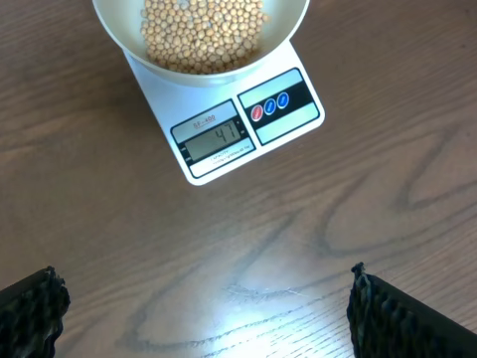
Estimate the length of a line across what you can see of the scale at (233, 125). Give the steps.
Actual size ~ 15.0 cm
Edges: (159, 122), (296, 54)
Apparent size = sqrt((296 - 159)**2 + (122 - 54)**2) = 153 px
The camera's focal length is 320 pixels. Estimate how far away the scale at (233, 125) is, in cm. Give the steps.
Depth = focal length * actual size / apparent size = 320 * 15.0 / 153 = 31.4 cm
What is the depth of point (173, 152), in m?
0.328
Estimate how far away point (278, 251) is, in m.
0.321
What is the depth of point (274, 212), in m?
0.324
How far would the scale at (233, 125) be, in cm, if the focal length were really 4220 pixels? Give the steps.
Depth = focal length * actual size / apparent size = 4220 * 15.0 / 153 = 413.7 cm
